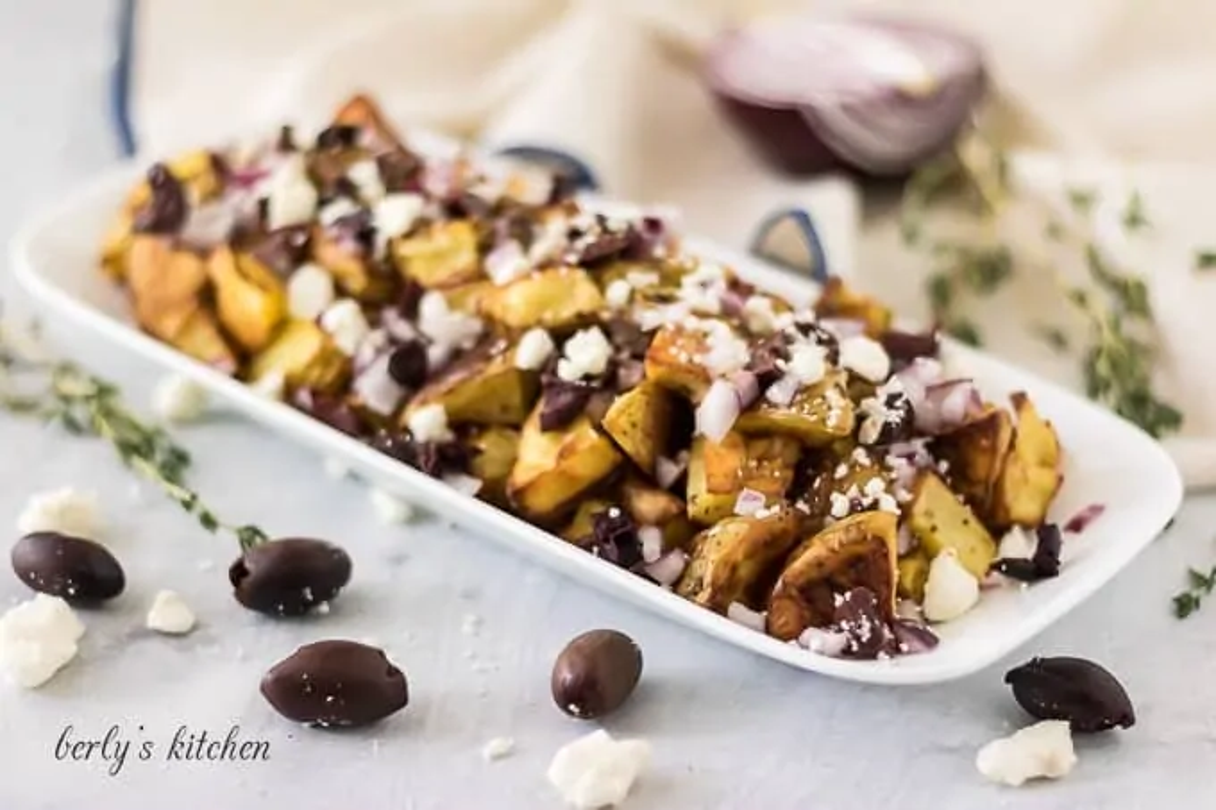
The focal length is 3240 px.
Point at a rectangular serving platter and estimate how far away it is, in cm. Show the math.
Location: (968, 641)
Edges: (20, 283), (1129, 560)
Size in pixels = √((1129 − 20)² + (560 − 283)²) = 1143 px
Physical size ≈ 22.2 cm
Distance from the camera = focal length × physical size ÷ size in pixels = 3240 × 22.2 ÷ 1143 = 62.9 cm
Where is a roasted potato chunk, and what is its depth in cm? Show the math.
Location: (1029, 471)
Edges: (1020, 524), (1029, 397)
Size in pixels = √((1029 − 1020)² + (524 − 397)²) = 127 px
Physical size ≈ 2.4 cm
Distance from the camera = focal length × physical size ÷ size in pixels = 3240 × 2.4 ÷ 127 = 61.2 cm
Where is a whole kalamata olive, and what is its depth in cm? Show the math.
Location: (337, 685)
Edges: (261, 683), (408, 687)
Size in pixels = √((408 − 261)² + (687 − 683)²) = 147 px
Physical size ≈ 2.6 cm
Distance from the camera = focal length × physical size ÷ size in pixels = 3240 × 2.6 ÷ 147 = 57.3 cm
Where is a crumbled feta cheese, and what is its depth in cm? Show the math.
Location: (1029, 755)
Edges: (977, 767), (1072, 744)
Size in pixels = √((1072 − 977)² + (767 − 744)²) = 98 px
Physical size ≈ 1.7 cm
Distance from the camera = focal length × physical size ÷ size in pixels = 3240 × 1.7 ÷ 98 = 56.2 cm
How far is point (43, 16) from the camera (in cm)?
92.0
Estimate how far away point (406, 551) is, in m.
0.639
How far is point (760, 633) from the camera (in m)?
0.577
